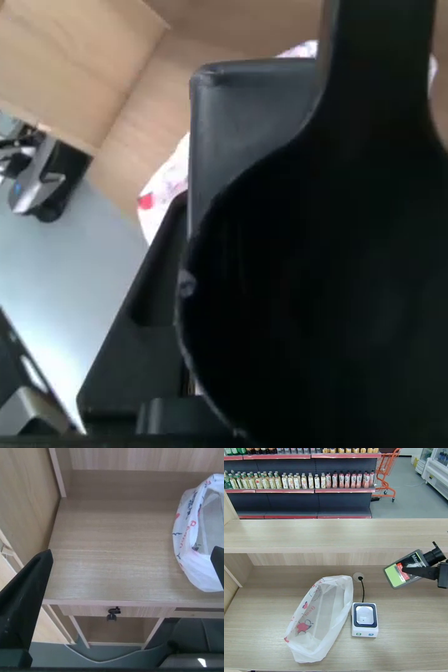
distance camera to the surface at (62, 199):
2.037 m
depth reading for the surface at (55, 250):
1.993 m
the surface at (78, 107) observed depth:
0.744 m
lens-to-surface at (69, 214) distance:
2.029 m
the surface at (35, 378) distance to camera:
0.531 m
range to the surface at (442, 82):
0.424 m
distance camera to the surface at (30, 409):
0.478 m
